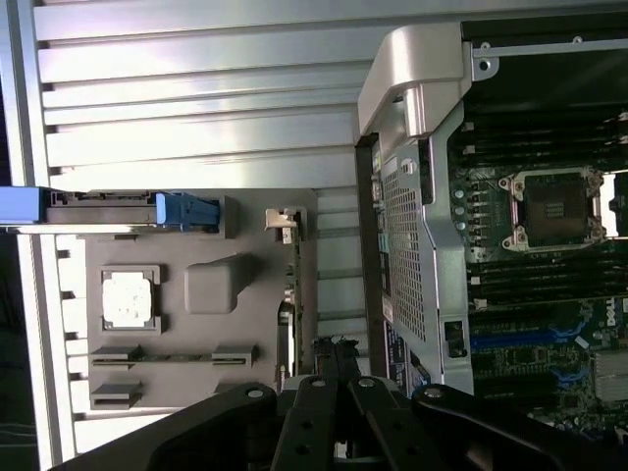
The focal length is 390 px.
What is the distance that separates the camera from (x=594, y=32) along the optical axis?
0.203 metres

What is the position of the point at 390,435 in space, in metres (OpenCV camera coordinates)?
(0.016, 0.041, 0.081)

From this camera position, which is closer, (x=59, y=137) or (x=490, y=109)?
(x=490, y=109)

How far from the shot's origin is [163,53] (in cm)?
36.5

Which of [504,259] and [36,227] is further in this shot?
[504,259]

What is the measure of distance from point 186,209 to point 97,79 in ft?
0.741

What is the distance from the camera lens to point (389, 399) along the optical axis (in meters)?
0.100

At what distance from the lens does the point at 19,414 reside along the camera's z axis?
47.55 inches

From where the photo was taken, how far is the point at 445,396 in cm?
10.1

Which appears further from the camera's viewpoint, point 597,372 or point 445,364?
point 597,372

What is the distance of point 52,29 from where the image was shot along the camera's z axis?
1.197 feet

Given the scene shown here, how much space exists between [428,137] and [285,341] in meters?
0.177

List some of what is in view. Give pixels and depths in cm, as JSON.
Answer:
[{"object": "holder", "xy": [217, 286], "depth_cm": 22.6}, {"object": "gpu", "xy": [286, 324], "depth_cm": 29.3}]

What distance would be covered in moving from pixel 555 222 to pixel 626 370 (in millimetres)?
154

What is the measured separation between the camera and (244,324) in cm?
36.7

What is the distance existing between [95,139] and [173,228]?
199mm

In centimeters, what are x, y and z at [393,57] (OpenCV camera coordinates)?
(4.4, -9.9, 20.8)

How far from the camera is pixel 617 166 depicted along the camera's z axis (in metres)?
0.355
